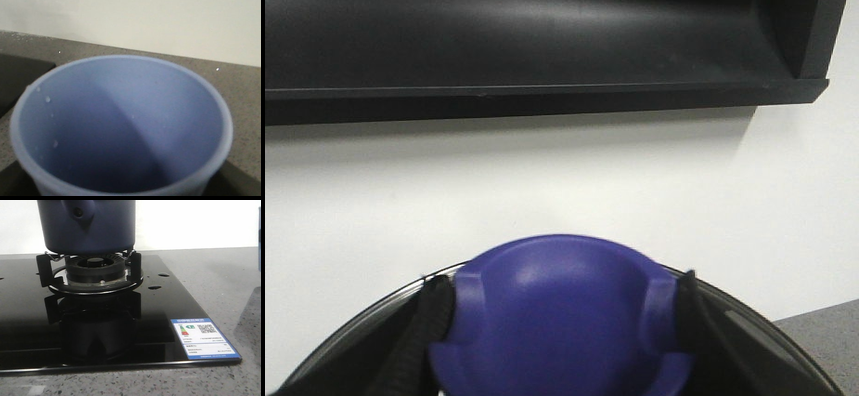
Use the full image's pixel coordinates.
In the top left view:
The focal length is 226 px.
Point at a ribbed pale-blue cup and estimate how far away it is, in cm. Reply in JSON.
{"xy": [120, 126], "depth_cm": 13.7}
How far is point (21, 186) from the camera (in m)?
0.08
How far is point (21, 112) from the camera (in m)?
0.09
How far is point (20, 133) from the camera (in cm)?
8.0
